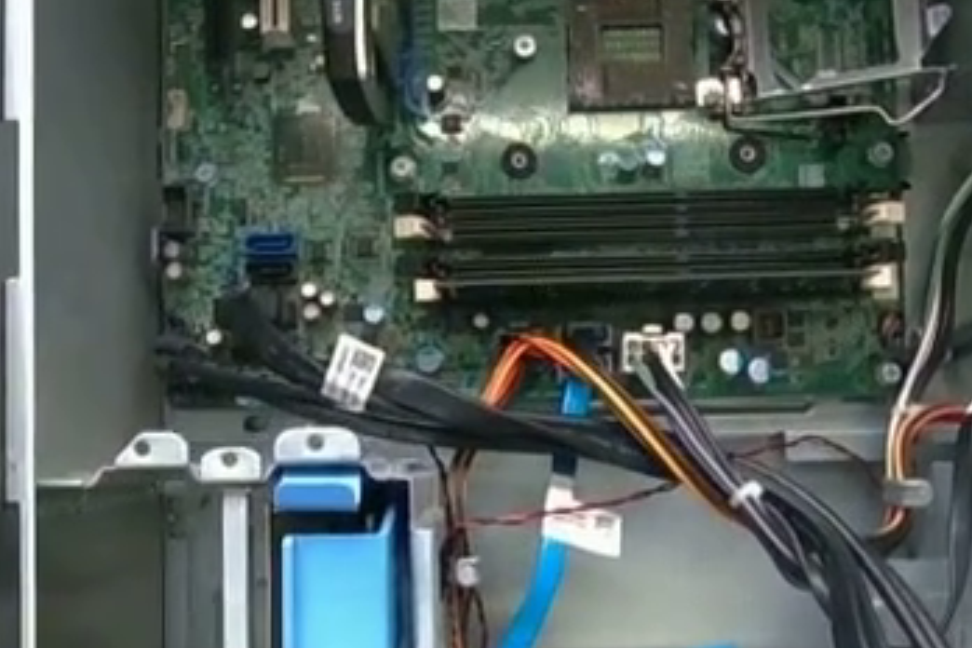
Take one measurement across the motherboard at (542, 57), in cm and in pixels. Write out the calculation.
Actual size ≈ 24.3 cm
Endpoints: (165, 52), (914, 62)
Size in the image = sqrt((914 - 165)^2 + (62 - 52)^2) = 749 px
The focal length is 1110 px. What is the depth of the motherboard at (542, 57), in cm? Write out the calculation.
Depth = focal length * actual size / size in the image = 1110 * 24.3 / 749 = 36.0 cm
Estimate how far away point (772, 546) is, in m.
0.304
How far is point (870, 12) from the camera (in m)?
0.362
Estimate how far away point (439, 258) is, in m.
0.354
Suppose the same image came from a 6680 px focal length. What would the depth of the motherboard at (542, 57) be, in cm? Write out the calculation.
Depth = focal length * actual size / size in the image = 6680 * 24.3 / 749 = 216.7 cm
